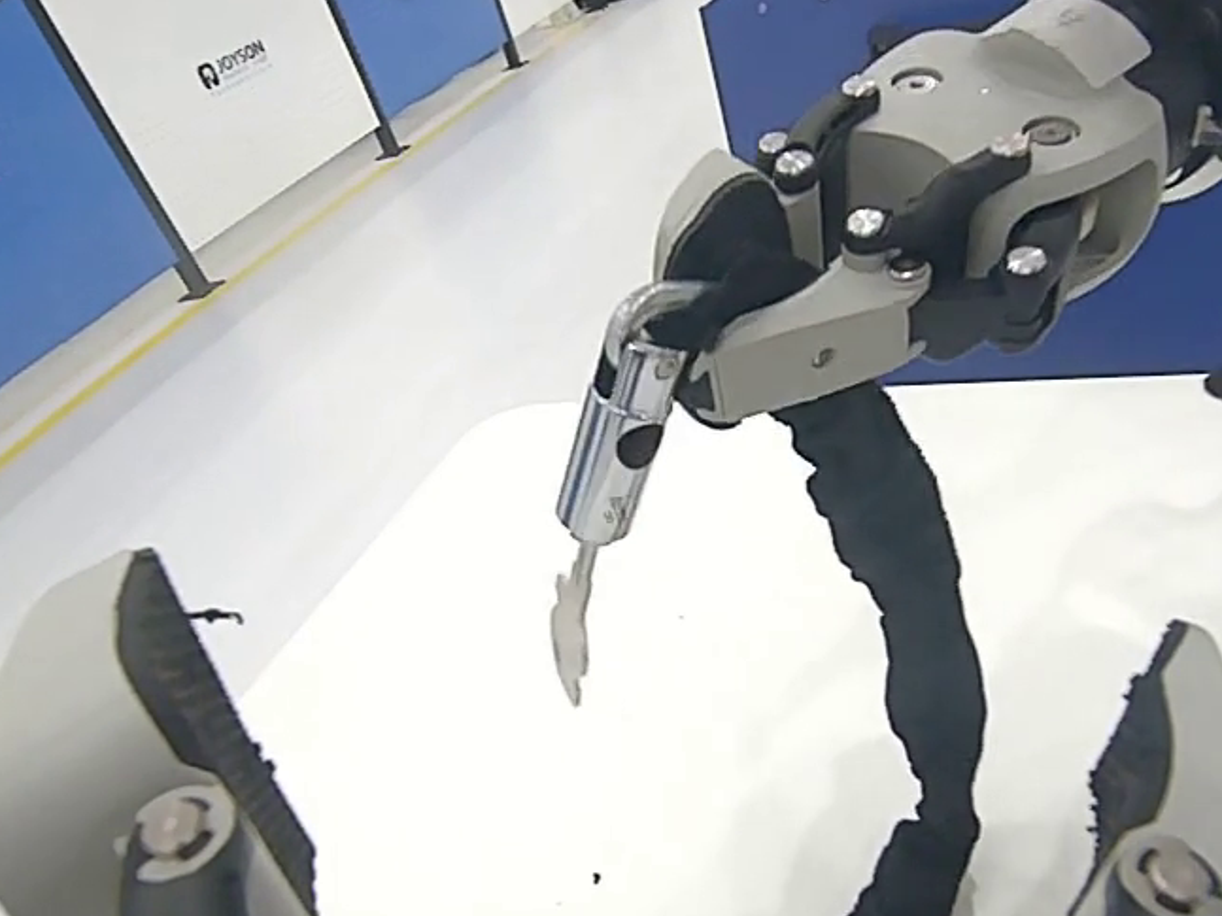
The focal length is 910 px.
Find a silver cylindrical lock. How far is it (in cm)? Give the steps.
Position in the image: (620, 427)
Edges: (581, 543), (668, 281)
Size in pixels = sqrt((668 - 581)^2 + (543 - 281)^2) = 276 px
Real size ≈ 6.0 cm
Distance from the camera = focal length * real size / size in pixels = 910 * 6.0 / 276 = 19.8 cm
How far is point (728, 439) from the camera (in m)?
0.618
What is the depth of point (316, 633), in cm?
56.7
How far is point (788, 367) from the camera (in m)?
0.190
